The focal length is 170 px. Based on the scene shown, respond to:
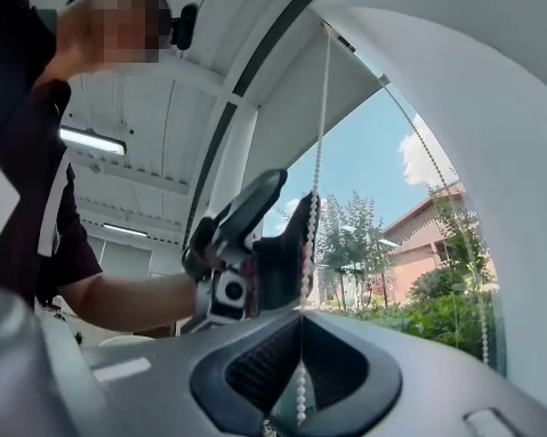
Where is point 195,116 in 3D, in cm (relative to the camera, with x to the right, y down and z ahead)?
(-86.1, -108.8, 171.0)

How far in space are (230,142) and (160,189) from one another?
2.163m

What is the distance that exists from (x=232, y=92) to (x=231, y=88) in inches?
1.74

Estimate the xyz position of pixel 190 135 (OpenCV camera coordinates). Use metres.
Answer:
(-1.004, -0.980, 1.917)

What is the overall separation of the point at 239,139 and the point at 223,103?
0.677 metres

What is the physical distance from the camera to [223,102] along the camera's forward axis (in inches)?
55.17

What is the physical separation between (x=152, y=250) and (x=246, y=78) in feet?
18.273

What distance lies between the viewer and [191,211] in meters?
3.230

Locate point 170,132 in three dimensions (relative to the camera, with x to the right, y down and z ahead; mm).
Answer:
(-1246, -1015, 1878)

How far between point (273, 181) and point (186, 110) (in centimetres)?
207.9

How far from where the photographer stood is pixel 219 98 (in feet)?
4.505

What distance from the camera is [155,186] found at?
8.310ft

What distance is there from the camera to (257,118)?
122.1 centimetres

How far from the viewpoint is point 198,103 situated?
156.7 cm

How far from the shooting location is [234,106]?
1500 millimetres

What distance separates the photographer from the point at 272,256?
0.550 ft

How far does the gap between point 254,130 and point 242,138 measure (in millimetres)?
137

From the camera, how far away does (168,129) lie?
6.009ft
